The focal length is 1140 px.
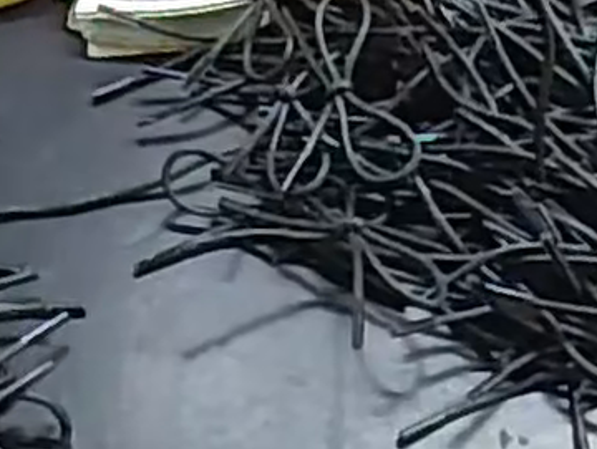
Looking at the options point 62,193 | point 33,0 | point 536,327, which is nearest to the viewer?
point 536,327

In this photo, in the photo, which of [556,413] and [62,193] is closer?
[556,413]

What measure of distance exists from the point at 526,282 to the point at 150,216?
4.63 inches

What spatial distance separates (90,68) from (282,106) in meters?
0.077

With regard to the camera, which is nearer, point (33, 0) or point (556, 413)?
point (556, 413)

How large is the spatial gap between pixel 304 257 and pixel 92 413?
0.081m

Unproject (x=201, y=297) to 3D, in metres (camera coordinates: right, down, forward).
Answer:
(-0.029, 0.022, 0.346)

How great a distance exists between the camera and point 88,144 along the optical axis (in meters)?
0.377

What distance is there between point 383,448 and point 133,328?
0.080m

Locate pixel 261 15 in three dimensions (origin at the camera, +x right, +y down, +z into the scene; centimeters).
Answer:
(-1.3, -7.1, 38.7)

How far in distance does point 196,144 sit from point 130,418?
0.102 metres

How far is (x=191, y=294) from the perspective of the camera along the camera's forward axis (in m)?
0.346

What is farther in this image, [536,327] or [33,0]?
[33,0]

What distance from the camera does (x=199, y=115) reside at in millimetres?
384

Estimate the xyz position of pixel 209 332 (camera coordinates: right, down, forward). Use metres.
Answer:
(-0.026, 0.032, 0.339)

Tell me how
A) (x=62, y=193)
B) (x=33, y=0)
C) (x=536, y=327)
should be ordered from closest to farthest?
1. (x=536, y=327)
2. (x=62, y=193)
3. (x=33, y=0)

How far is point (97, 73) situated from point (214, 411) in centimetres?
13.4

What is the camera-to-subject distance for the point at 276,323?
1.129ft

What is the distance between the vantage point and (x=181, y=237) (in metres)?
0.356

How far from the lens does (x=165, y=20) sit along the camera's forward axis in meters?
0.393

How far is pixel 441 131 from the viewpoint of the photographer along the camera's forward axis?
35.1 cm

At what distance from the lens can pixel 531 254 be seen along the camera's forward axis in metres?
0.325

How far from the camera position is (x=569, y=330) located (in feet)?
1.071
